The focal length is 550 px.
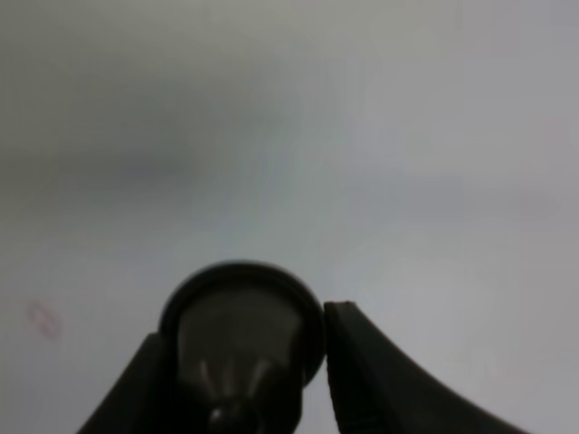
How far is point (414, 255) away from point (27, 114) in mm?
167

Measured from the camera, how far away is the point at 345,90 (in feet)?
0.761

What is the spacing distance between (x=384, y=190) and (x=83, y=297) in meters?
0.131

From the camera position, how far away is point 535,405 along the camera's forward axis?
0.240 m

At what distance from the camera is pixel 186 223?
0.750 feet

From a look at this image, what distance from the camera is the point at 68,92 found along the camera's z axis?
0.735 ft

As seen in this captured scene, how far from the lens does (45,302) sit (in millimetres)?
222

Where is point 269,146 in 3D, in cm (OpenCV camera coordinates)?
(-0.9, -3.0, 23.2)

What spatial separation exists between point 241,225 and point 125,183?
50 mm

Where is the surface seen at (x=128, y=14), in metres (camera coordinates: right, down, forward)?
(-0.065, -0.082, 0.224)

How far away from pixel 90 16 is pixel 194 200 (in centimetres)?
8.3

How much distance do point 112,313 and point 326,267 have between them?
0.294ft

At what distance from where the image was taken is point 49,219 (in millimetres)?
222

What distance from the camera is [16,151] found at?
22.0cm

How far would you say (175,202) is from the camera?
9.03 inches

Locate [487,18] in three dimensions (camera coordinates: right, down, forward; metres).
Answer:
(0.079, -0.081, 0.226)

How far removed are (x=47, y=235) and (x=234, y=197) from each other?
76mm

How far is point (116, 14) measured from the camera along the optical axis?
223mm
